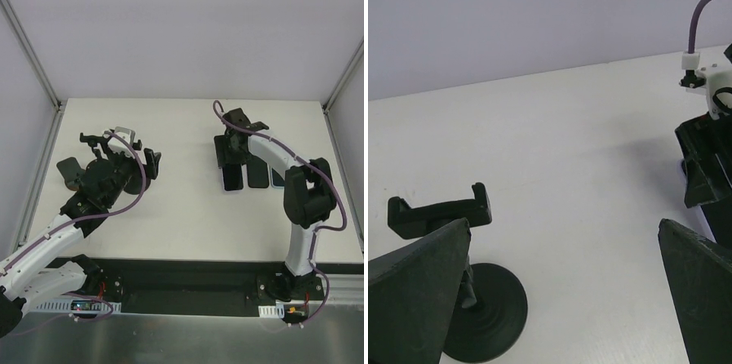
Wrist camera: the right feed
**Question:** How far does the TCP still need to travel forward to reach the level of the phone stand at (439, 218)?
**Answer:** The phone stand at (439, 218) lies ahead of the gripper tips, along the gripper axis, by 52mm.

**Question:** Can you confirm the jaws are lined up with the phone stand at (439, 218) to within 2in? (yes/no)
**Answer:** No

